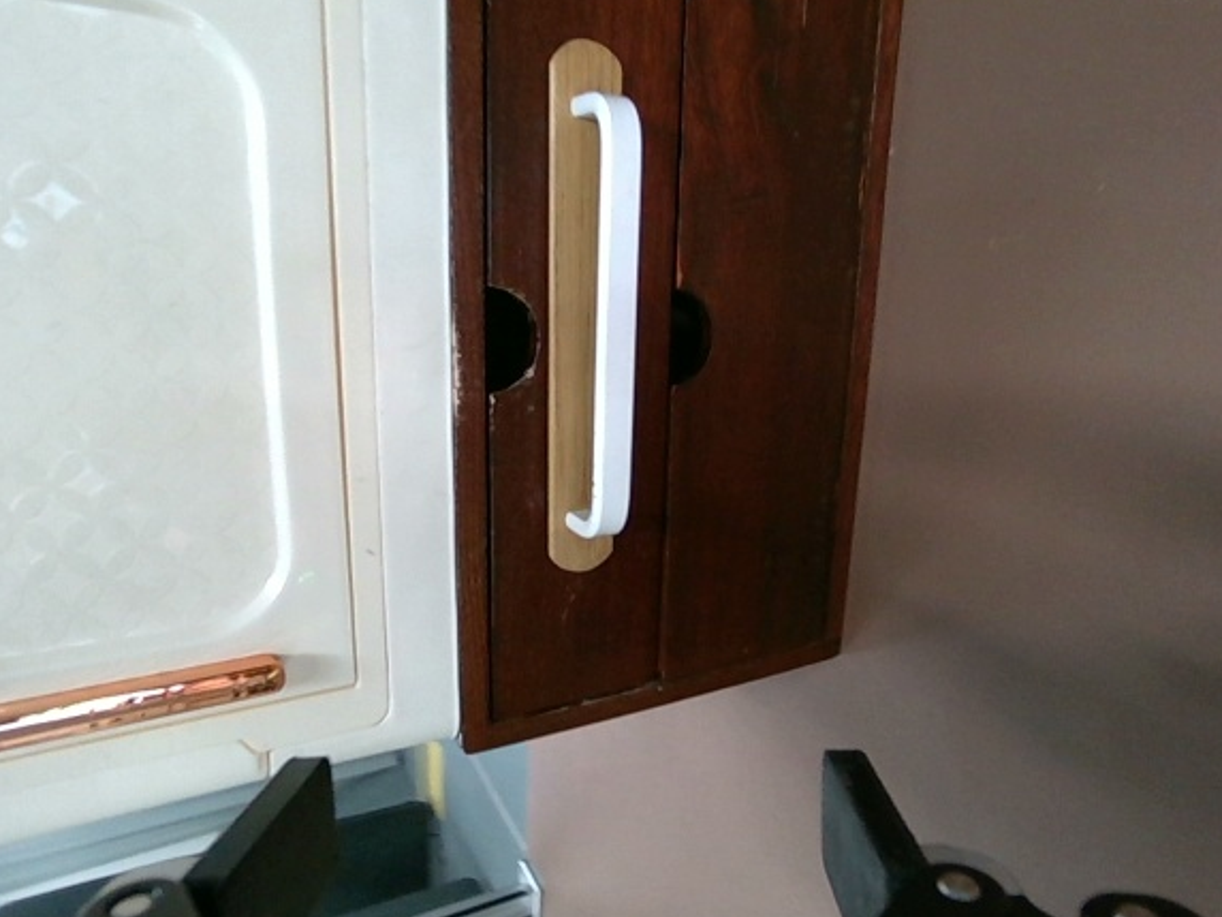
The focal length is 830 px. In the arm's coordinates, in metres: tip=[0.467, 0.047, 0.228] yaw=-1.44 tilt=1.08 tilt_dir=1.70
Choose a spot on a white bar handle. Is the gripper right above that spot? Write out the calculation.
White bar handle: at (609, 313)
Spot straight below the gripper: (1211, 556)
Error right in the image ≈ -0.131 m
Error up in the image ≈ 0.082 m
Image right, in the arm's axes = (cos(yaw), sin(yaw)) = (cos(-1.44), sin(-1.44)) = (0.130, -0.991)
Image up, in the arm's axes = (-sin(yaw), cos(yaw)) = (0.991, 0.130)
Move = error right × image right + error up × image up = -0.131 × (0.130, -0.991) + 0.082 × (0.991, 0.130) = (0.064, 0.140) m
New position = tip + move = (0.467, 0.047) + (0.064, 0.140) = (0.531, 0.187) m
Distance to move = √(0.064² + 0.140²) = 0.154 m
Lined up (within 0.02 m)? 0.154 ≥ 0.02, so no
